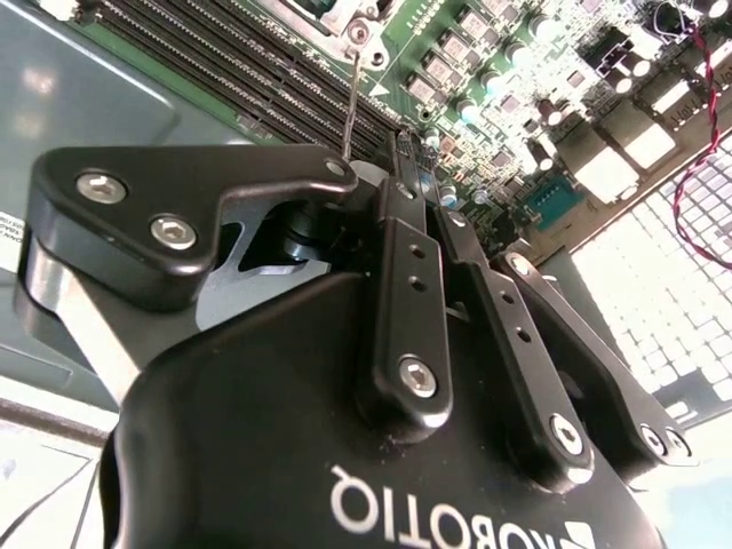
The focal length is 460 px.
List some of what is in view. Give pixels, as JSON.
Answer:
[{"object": "thin wire lever", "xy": [351, 109]}]

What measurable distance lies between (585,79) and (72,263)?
200mm

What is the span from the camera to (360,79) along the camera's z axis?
0.191m

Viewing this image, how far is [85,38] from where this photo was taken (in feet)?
0.589

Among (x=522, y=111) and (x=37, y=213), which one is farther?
(x=522, y=111)

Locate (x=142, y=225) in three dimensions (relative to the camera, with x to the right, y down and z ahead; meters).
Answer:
(-0.037, -0.008, 0.075)

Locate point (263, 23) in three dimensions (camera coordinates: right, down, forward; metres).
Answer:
(-0.039, -0.098, 0.176)

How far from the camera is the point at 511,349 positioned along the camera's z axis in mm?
88

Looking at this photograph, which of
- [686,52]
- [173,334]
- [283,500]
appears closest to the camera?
[283,500]

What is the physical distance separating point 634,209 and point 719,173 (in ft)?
0.103

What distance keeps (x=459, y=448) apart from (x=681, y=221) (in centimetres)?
14.8

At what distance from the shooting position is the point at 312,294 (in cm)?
8.7

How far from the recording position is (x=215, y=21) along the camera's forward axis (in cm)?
17.5

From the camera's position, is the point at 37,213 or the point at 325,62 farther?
the point at 325,62

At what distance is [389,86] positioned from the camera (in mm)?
193

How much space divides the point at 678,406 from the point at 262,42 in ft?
0.646

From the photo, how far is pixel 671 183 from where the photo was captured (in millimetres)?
179

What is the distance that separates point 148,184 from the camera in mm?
83
